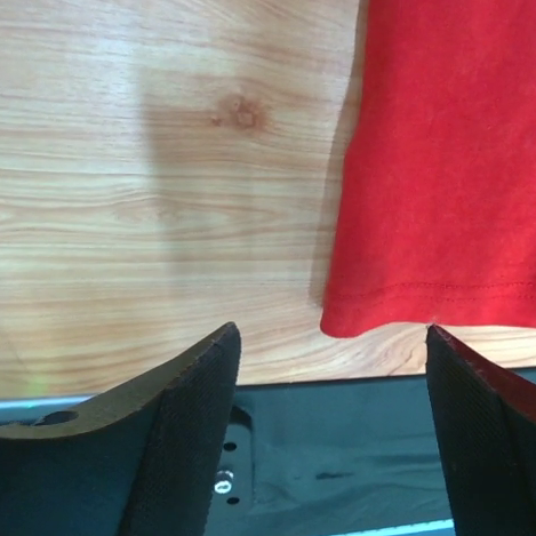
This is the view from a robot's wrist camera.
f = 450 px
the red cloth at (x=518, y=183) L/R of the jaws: right
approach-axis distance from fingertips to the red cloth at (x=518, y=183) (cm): 5.3
